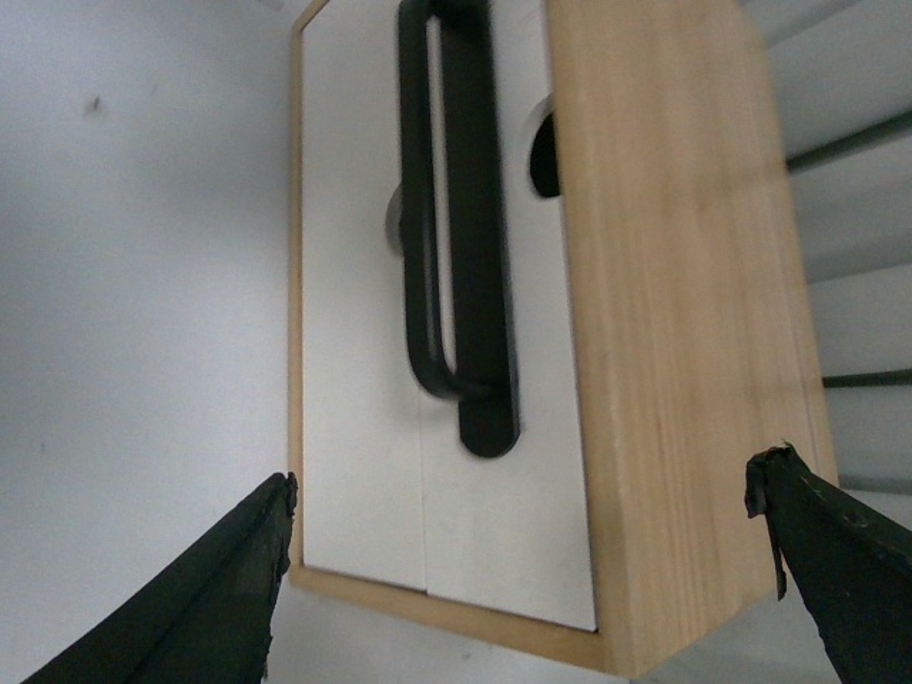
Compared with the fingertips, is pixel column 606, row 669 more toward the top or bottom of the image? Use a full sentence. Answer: Pixel column 606, row 669 is nearer the bottom of the image than the fingertips.
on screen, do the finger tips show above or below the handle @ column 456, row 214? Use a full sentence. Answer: In the image, the finger tips are below the handle @ column 456, row 214.
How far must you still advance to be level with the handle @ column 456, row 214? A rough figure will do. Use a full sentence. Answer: The axial distance from the jaws to the handle @ column 456, row 214 is 13cm.
